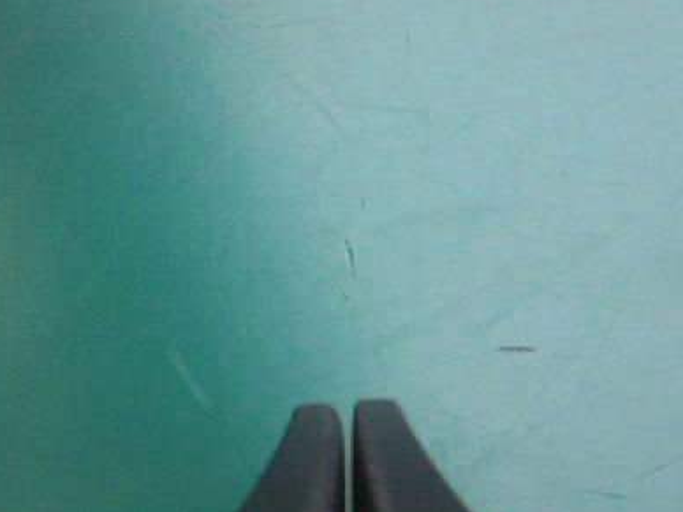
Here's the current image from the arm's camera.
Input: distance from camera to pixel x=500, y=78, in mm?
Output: Its depth is about 253 millimeters.
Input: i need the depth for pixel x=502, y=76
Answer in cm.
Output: Estimated at 25.4 centimeters.
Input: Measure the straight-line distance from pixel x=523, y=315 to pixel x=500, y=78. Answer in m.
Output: Somewhere around 0.072 meters.
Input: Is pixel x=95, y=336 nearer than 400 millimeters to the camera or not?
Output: yep
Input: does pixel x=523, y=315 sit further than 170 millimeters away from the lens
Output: yep
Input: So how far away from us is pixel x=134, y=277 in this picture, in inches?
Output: The depth is 9.5 inches.
